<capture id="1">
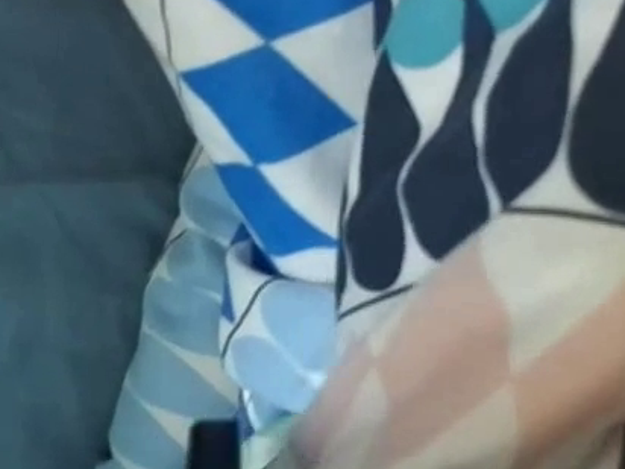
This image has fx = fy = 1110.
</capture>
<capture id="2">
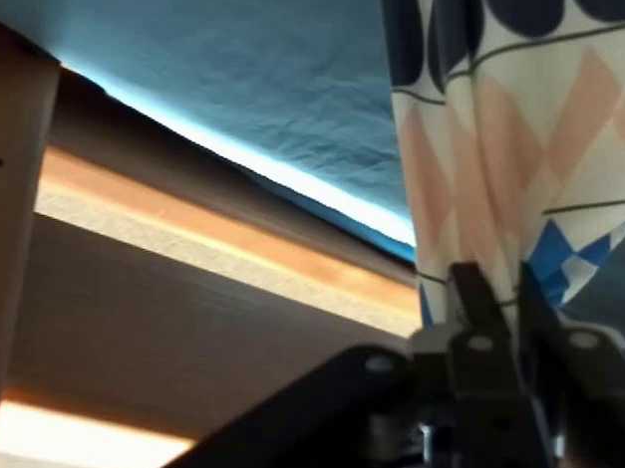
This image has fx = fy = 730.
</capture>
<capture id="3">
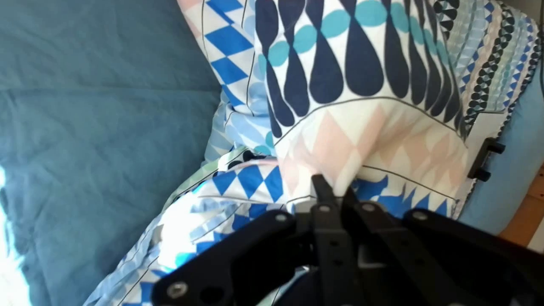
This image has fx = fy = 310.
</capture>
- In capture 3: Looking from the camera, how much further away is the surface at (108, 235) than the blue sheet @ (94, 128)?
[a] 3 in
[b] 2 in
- b
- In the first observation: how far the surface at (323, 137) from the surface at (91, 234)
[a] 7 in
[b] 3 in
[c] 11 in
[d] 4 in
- d
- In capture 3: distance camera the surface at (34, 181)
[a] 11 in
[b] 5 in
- a
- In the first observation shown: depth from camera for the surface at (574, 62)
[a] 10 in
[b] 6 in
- b
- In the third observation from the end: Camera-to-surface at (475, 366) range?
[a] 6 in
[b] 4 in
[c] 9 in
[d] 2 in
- a
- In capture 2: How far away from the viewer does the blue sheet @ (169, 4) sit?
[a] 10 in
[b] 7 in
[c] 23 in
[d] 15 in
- d
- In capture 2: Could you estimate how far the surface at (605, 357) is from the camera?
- 5 in.
